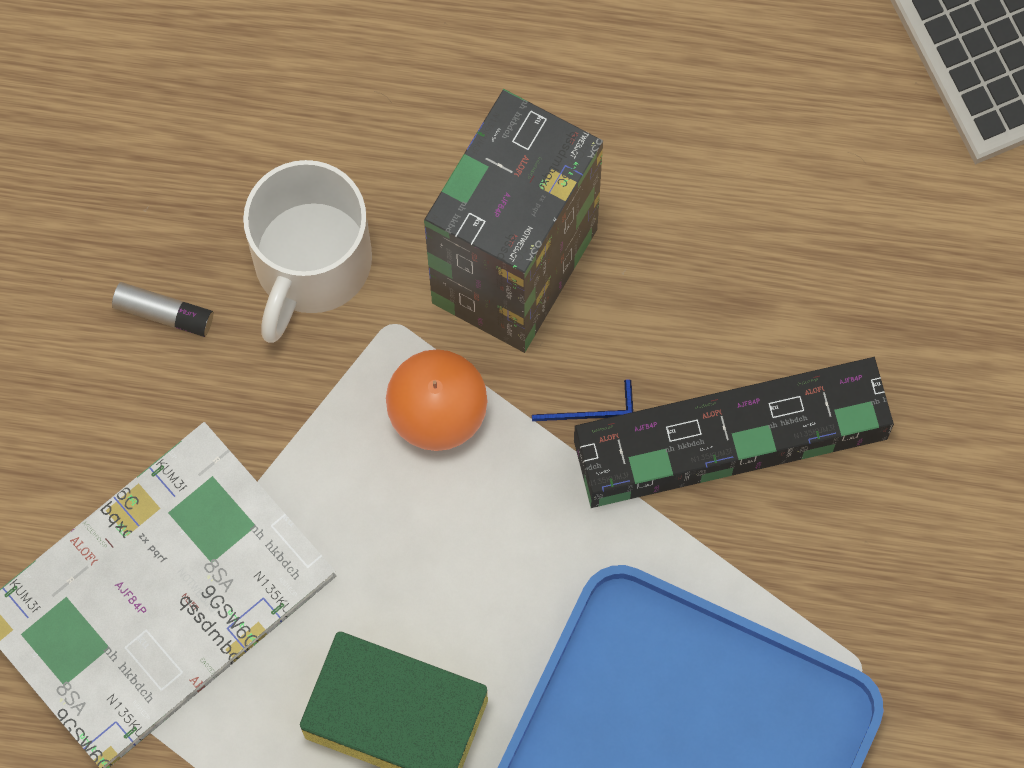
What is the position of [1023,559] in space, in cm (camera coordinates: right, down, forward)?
(33.1, 11.4, 194.4)

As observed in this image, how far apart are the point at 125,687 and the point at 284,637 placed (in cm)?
10.6

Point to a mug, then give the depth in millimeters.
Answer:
(306, 241), 2004 millimeters

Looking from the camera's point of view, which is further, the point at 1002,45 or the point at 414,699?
the point at 1002,45

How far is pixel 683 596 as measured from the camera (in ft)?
6.298

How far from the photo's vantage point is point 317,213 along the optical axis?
2010 mm

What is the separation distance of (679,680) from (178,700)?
0.319 m

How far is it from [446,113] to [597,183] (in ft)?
0.543

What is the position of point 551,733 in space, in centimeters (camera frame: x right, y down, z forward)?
(2.5, 22.2, 190.9)

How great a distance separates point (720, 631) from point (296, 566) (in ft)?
0.903

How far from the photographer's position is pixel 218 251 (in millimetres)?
2007

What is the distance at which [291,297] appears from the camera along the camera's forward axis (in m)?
1.968

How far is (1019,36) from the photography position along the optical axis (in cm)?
203.4

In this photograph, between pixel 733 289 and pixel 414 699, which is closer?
pixel 414 699

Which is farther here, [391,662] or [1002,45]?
[1002,45]

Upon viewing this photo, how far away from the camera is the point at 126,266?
2004 mm

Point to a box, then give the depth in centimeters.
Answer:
[732,432], 192.9 centimeters

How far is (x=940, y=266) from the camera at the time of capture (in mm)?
2002

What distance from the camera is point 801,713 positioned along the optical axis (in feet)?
6.273
